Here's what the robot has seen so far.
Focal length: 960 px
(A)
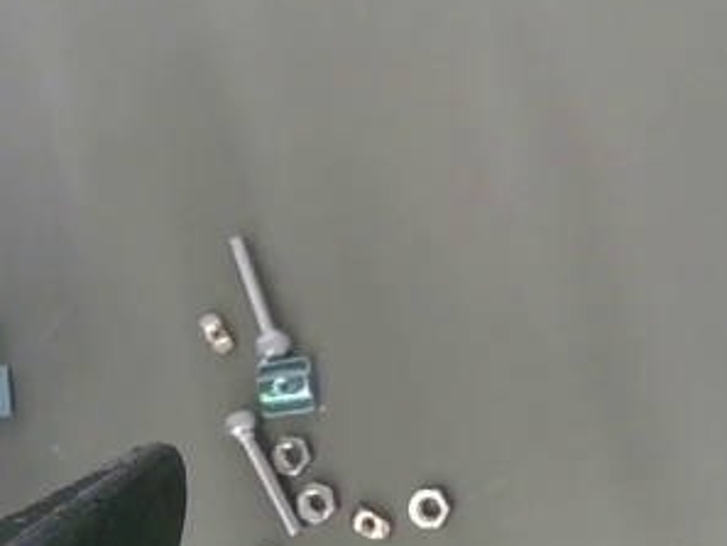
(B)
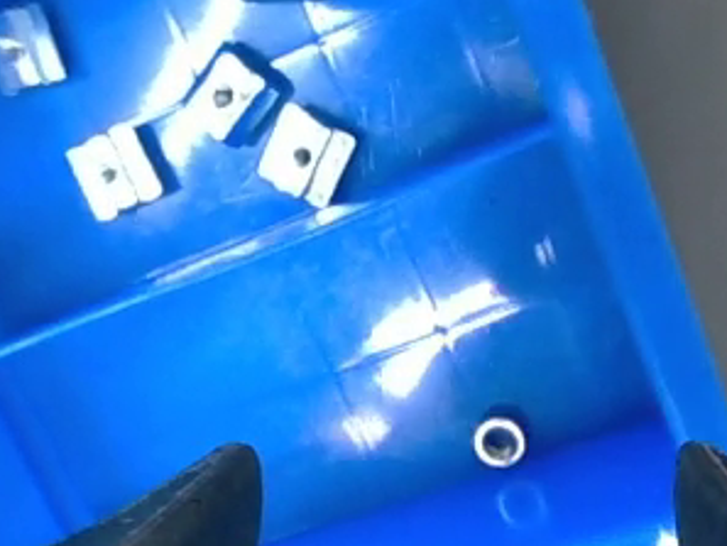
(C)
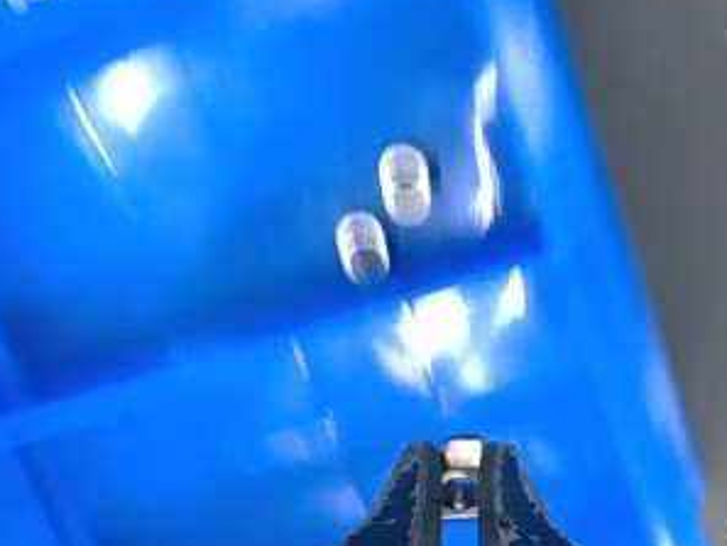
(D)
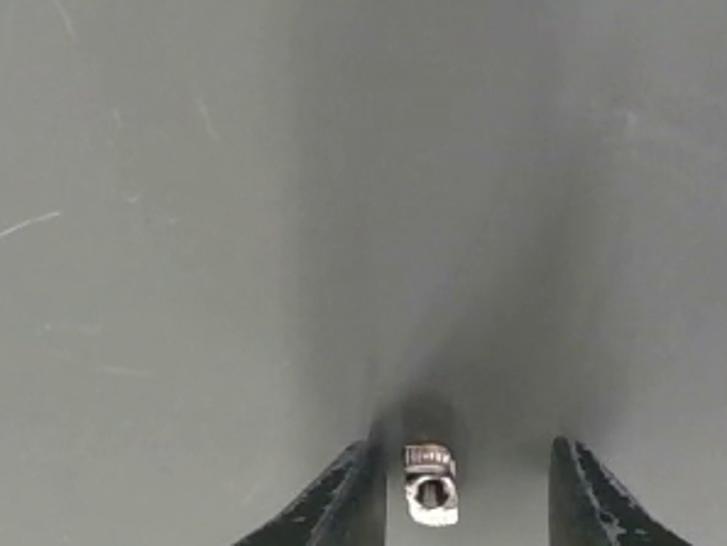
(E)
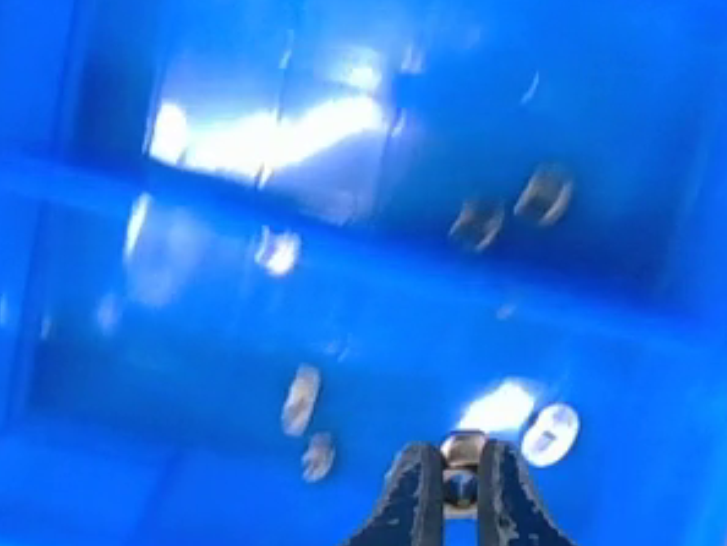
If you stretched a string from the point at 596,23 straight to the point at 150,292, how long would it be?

151 mm

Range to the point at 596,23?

271 mm

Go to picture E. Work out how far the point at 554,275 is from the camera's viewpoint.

283 mm

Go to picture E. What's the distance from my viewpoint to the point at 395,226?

286 mm

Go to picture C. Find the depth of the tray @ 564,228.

160 mm

